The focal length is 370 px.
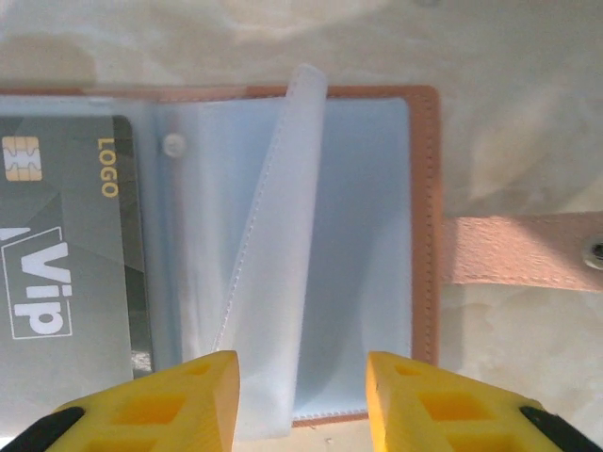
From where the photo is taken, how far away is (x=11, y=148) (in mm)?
94

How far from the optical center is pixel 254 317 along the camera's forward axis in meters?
0.10

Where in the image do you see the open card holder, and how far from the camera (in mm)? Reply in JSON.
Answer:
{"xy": [353, 245], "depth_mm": 117}

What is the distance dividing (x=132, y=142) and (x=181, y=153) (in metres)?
0.01

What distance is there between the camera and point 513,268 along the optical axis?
0.380ft

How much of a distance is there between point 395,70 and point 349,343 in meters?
0.09

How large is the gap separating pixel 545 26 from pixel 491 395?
11.7cm

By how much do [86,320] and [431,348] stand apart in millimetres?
104

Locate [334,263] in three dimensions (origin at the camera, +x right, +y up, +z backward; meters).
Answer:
(0.010, -0.010, -0.116)

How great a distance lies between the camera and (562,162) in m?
0.12

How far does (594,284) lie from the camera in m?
0.10

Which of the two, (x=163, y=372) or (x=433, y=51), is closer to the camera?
(x=163, y=372)

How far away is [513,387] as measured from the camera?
0.13 meters

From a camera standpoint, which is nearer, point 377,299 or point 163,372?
point 163,372

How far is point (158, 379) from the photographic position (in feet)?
0.24

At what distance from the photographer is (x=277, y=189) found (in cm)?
10.2

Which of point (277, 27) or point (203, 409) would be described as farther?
point (277, 27)

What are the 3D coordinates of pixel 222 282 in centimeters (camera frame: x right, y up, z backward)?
(-2.2, -1.5, -10.5)
